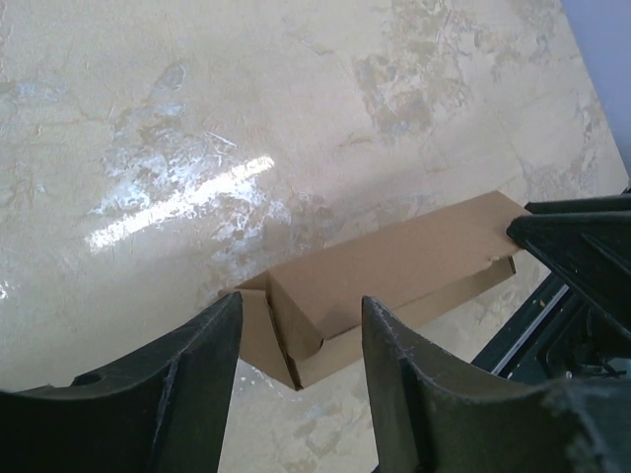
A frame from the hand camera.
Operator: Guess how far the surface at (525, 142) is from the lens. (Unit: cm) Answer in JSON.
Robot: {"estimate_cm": 44.3}
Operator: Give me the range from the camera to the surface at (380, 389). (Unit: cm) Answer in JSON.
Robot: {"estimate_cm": 10.2}
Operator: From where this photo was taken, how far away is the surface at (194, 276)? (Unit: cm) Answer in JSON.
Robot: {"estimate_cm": 25.3}
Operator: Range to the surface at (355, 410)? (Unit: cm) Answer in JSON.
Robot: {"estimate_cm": 30.0}
